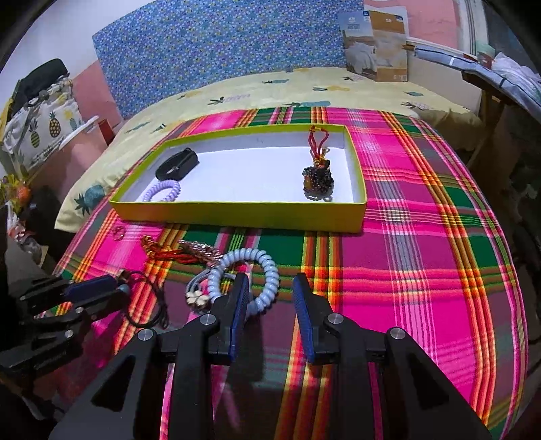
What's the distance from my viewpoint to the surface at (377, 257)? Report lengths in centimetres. approximately 14.5 cm
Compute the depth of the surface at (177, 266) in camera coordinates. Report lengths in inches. approximately 6.6 in
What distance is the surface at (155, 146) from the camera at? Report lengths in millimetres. approximately 371 mm
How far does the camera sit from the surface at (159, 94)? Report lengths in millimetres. approximately 1082 mm
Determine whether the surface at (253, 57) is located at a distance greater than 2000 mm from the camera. no
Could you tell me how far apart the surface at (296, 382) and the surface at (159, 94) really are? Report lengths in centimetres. approximately 161.5 cm
